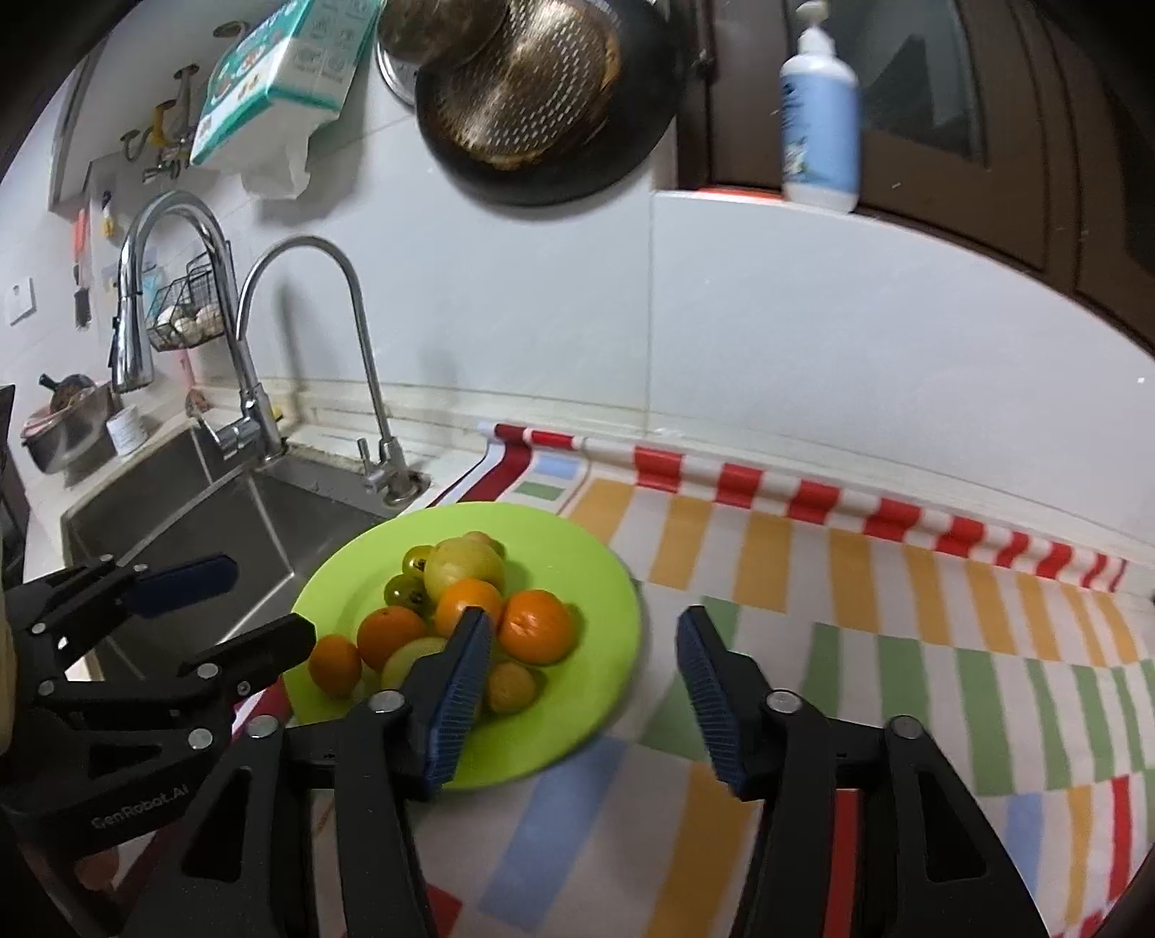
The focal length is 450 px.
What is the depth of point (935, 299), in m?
0.225
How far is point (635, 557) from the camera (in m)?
0.316
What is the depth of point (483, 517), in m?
0.330
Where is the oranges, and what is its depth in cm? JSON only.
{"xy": [536, 624], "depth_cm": 22.1}
